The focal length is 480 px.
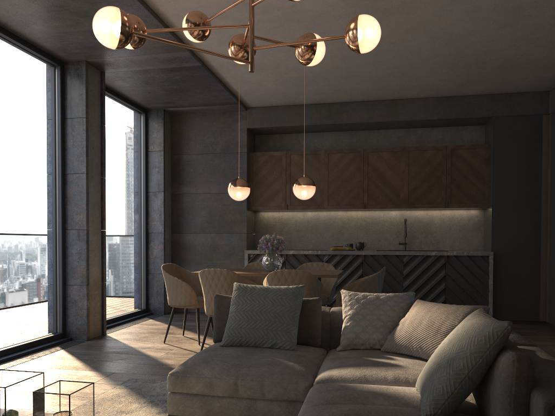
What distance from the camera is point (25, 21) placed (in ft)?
14.4

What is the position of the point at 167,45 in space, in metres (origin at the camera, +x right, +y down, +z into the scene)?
(-1.09, -1.59, 4.91)

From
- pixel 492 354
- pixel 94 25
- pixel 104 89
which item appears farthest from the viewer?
pixel 104 89

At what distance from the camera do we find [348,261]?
668 centimetres

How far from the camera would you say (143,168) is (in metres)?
7.09

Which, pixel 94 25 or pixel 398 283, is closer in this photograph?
pixel 94 25

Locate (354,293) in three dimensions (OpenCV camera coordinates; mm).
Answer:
(537, 599, 3312)

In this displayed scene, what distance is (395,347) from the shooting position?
114 inches

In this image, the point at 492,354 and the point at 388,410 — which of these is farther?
the point at 388,410

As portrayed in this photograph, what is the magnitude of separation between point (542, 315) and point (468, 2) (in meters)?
4.17

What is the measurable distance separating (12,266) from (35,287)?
1.25 ft

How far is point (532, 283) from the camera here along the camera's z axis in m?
6.26

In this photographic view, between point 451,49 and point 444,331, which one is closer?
point 444,331

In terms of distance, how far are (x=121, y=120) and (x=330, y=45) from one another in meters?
3.07

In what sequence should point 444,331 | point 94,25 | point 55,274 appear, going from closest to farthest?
point 94,25
point 444,331
point 55,274

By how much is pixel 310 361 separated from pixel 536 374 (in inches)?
54.1

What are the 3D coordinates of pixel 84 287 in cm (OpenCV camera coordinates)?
(-208, 86, 512)

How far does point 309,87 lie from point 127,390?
14.4ft

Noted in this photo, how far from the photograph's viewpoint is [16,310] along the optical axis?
4.49 m

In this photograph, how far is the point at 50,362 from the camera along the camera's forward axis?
4.14 m

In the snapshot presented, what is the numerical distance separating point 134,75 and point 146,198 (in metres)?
1.95

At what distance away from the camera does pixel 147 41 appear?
4791 mm

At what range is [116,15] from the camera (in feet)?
7.69
